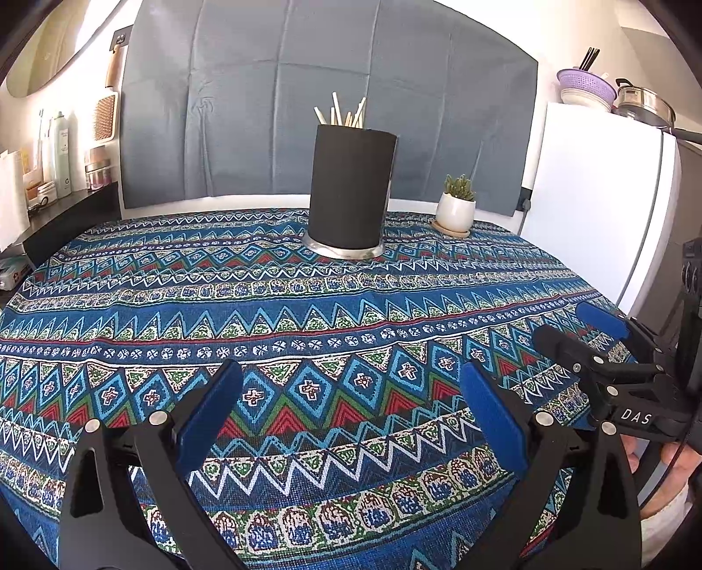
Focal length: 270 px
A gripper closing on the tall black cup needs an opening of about 9.8 cm.
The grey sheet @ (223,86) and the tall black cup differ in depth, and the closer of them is the tall black cup.
